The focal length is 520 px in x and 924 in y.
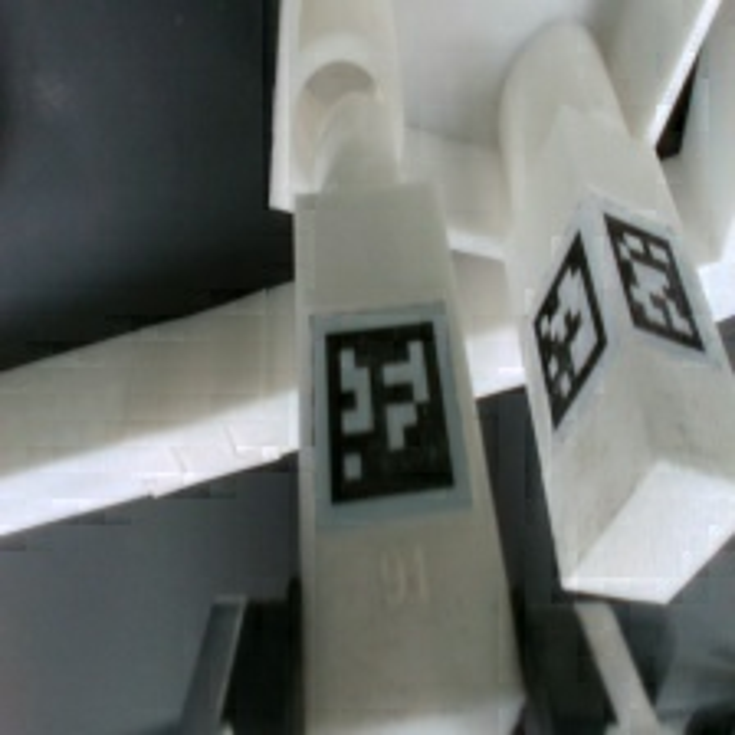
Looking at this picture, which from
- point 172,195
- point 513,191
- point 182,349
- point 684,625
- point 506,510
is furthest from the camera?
point 684,625

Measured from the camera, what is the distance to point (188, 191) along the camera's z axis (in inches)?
6.89

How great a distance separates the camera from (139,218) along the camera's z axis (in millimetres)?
179

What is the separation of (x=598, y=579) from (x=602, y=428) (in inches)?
0.80

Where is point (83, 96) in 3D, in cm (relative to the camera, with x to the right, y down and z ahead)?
(-8.7, -4.5, 15.7)

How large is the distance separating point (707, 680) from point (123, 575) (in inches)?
18.50

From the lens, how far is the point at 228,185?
0.574ft

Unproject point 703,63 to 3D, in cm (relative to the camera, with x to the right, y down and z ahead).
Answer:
(10.5, -5.3, 16.4)

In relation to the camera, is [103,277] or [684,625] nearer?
[103,277]

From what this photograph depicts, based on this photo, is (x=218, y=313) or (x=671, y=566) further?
(x=218, y=313)

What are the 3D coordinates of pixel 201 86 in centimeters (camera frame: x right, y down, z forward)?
(-5.2, -4.7, 15.7)

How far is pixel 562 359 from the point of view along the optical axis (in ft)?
0.413

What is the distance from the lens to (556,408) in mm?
126

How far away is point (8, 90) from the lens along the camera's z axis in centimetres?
15.3

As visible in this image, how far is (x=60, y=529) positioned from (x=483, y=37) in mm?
242

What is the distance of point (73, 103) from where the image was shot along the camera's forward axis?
0.515ft

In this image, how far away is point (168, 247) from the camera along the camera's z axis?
0.185 m

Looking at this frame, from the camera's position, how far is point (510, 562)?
0.316 meters

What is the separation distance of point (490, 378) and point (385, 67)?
80 millimetres

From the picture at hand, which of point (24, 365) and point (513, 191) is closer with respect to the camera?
point (513, 191)

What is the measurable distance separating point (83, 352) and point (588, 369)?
18.3 cm

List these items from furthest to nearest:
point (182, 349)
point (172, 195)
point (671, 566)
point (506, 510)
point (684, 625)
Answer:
point (684, 625)
point (506, 510)
point (182, 349)
point (172, 195)
point (671, 566)

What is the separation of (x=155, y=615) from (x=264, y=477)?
10.9cm
